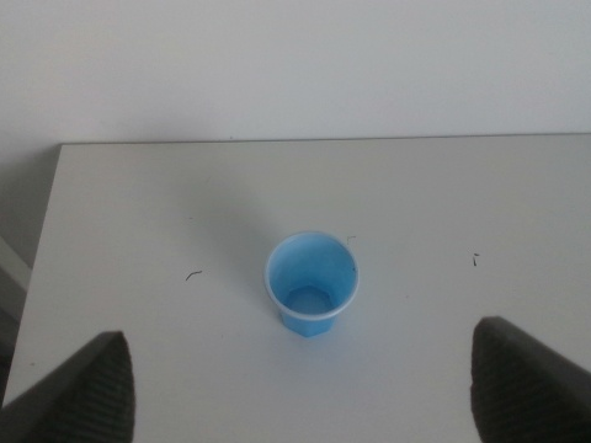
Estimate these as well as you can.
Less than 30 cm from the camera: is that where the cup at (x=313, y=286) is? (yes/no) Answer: No
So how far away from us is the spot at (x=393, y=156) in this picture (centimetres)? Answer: 56.5 cm
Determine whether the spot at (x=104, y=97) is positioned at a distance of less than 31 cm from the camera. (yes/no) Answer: No
